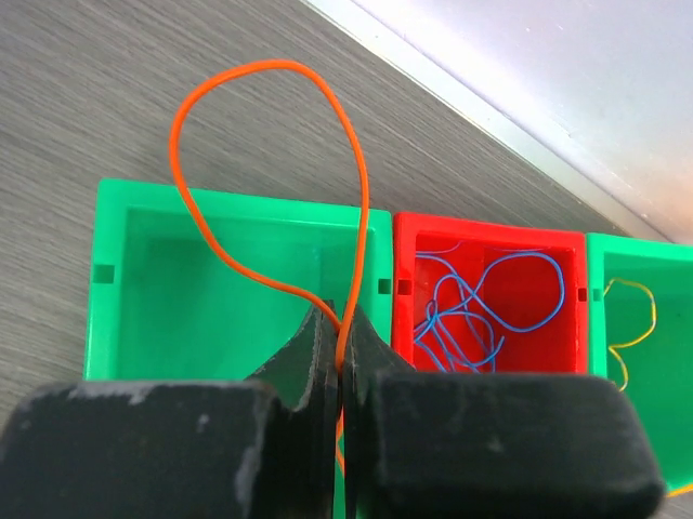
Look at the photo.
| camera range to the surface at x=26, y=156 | 21 centimetres |
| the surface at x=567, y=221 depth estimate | 34 centimetres |
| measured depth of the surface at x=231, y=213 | 17 centimetres |
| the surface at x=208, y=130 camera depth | 24 centimetres |
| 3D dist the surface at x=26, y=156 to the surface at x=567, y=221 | 36 centimetres |
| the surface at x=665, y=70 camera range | 25 centimetres |
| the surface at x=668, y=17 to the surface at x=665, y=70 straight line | 4 centimetres |
